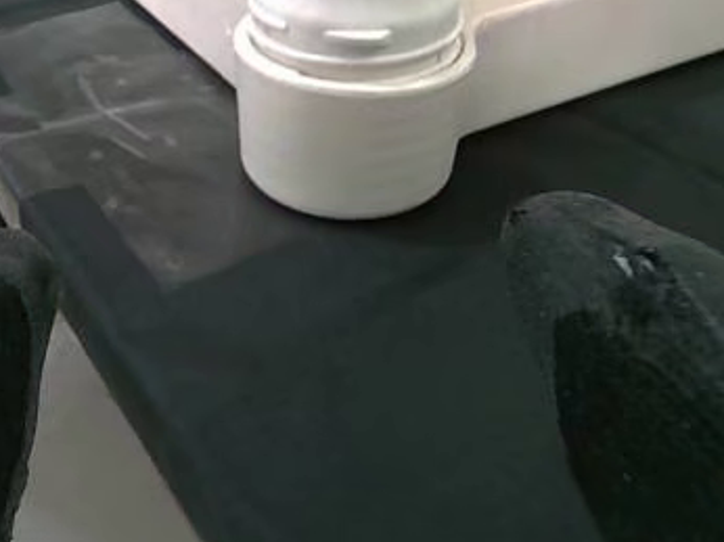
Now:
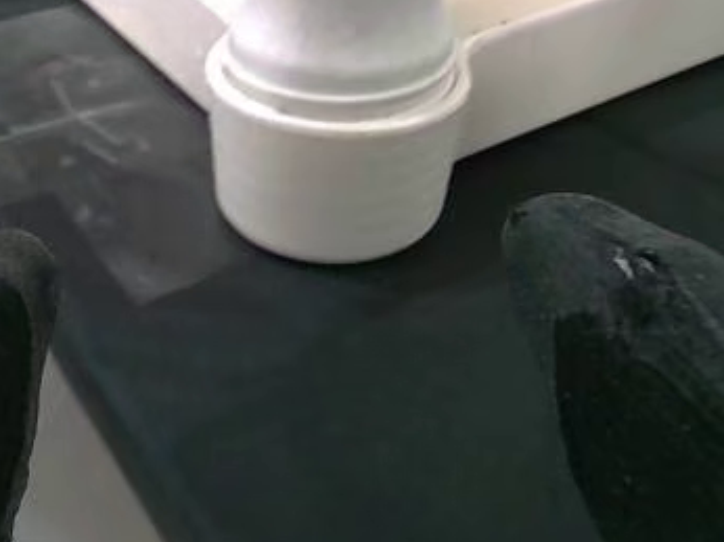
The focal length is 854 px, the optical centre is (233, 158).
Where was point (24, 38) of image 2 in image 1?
[51, 39]
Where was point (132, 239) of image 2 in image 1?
[161, 228]
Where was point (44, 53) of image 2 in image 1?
[72, 53]
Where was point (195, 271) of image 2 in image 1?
[222, 258]
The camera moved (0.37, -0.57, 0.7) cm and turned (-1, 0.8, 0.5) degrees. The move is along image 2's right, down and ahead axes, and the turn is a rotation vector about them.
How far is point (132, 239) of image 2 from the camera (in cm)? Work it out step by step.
Same point in image 1: (161, 228)
Lens distortion: small
Corrected for the turn = (161, 228) rotated by (1, -0.8, -0.5) degrees = (150, 214)
Parallax in y = 214 - 239 = -25 px
Pixels from centre = 214 - 158 = 56 px
Depth = (focal length × move down - pixels from centre × move ahead) / parallax = (854 × (-0.57) - 56 × 0.7) / (-25) = (-486.78 - 39.2) / (-25) = -525.98 / (-25) = 21.0 cm
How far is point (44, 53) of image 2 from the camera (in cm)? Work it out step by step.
Same point in image 1: (72, 53)
Lens distortion: small
Corrected for the turn = (72, 53) rotated by (1, -0.8, -0.5) degrees = (58, 39)
Parallax in x = 58 - 44 = 14 px
Pixels from centre = 58 - 233 = -175 px
Depth = (focal length × move right - pixels from centre × move ahead) / parallax = (854 × 0.37 - (-175) × 0.7) / 14 = (315.98 - (-122.5)) / 14 = 438.48 / 14 = 31.3 cm
